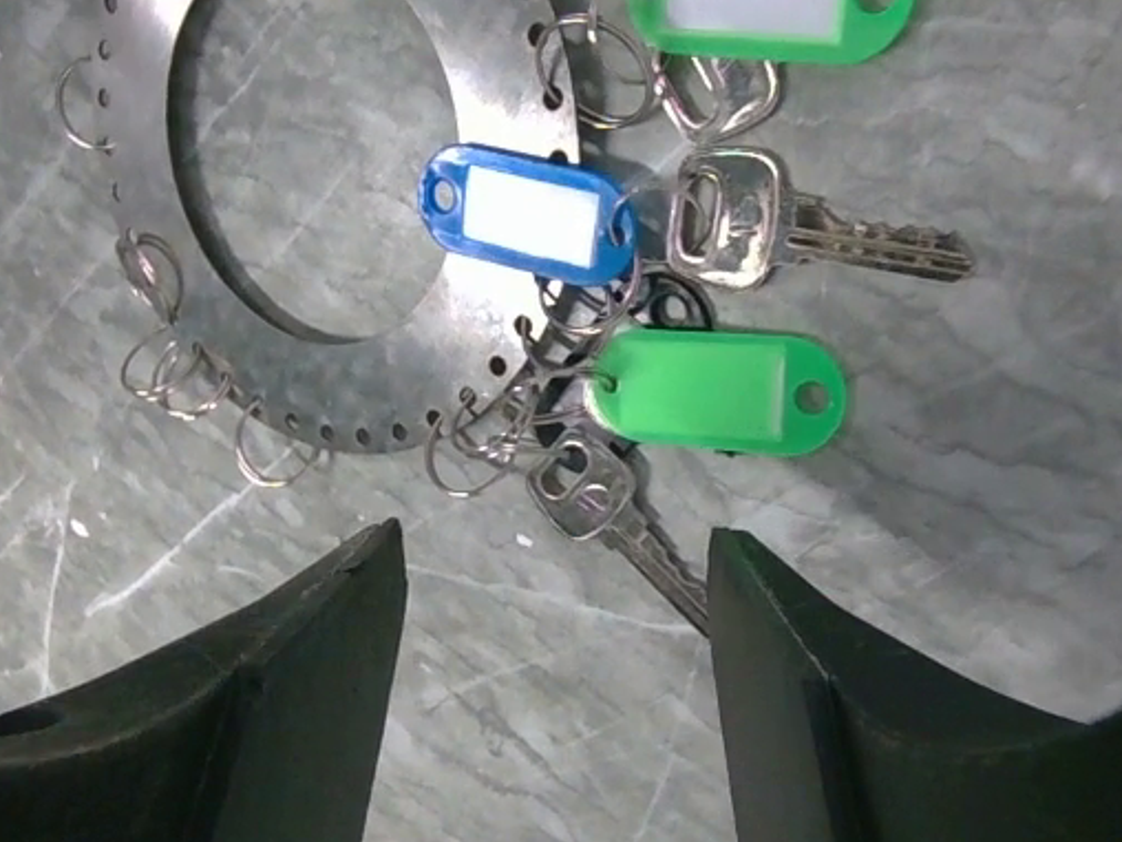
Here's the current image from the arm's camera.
### If you cut out the blue tag @ (533, 215) and the green key @ (736, 392) and pasted them in a row keeping their left-to-right order, which would be leftmost, the blue tag @ (533, 215) or the green key @ (736, 392)?
the blue tag

### If a level laser beam moves downward across the image from its top, which of the green key @ (736, 392) or the blue tag @ (533, 215) does it cross first?
the blue tag

### Suppose the gripper picks items starting from the bottom of the frame and working up. Which of the green key @ (736, 392) or the blue tag @ (533, 215) does it pick second?
the blue tag

### Which of the two gets the smaller horizontal pixel coordinate, the blue tag @ (533, 215) or the green key @ (736, 392)?
the blue tag

